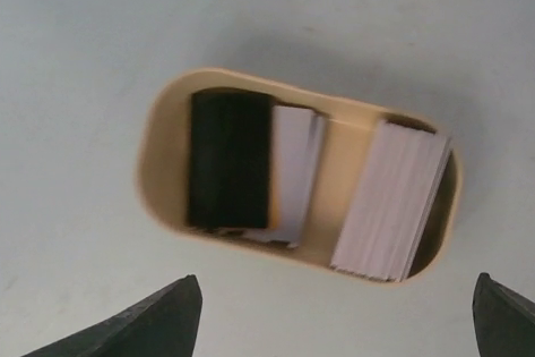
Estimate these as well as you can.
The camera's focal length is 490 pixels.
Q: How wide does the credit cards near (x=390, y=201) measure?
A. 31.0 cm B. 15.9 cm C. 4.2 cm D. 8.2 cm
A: C.
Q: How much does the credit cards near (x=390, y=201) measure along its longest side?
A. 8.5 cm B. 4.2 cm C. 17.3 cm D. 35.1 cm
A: A.
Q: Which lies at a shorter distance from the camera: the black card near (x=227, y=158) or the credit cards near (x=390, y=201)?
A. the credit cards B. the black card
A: A.
